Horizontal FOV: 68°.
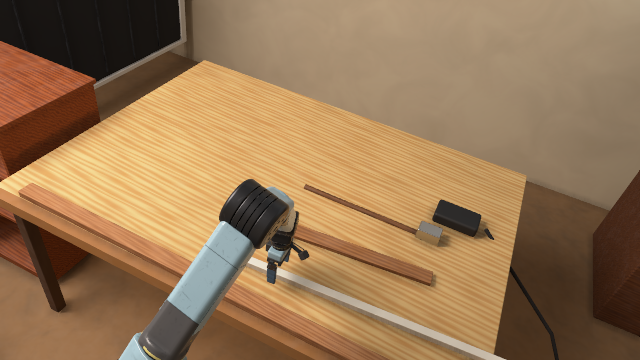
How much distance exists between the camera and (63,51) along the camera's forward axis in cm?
299.1

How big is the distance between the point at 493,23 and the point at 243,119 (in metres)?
1.828

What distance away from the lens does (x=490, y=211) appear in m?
2.024

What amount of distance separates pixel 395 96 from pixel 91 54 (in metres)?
2.194

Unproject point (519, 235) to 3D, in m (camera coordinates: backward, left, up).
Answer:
(-3.092, -1.309, -0.364)

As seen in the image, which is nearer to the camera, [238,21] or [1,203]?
[1,203]

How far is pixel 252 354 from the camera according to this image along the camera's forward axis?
221.7 cm

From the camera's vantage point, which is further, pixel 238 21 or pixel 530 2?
pixel 238 21

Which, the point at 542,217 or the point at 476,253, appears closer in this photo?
the point at 476,253

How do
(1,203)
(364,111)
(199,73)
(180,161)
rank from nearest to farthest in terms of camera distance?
(1,203)
(180,161)
(199,73)
(364,111)

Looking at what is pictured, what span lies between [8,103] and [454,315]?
187.7 cm

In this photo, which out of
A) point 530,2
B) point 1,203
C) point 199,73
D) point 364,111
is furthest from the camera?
point 364,111

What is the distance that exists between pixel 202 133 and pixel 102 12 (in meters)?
1.620

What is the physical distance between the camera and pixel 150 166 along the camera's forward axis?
1.956 metres

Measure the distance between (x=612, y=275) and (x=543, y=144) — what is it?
42.70 inches

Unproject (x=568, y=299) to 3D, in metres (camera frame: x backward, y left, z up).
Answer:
(-2.730, -1.439, -0.692)

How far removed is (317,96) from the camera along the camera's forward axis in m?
3.958

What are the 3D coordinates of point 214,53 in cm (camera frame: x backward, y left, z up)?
(-417.2, 93.4, 112.0)

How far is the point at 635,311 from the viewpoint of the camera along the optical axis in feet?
8.237

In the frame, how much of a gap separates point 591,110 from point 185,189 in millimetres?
2669

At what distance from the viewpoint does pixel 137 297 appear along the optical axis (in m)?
2.367

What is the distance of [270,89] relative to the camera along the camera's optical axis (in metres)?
2.562

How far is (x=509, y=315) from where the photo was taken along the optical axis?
258.7 centimetres
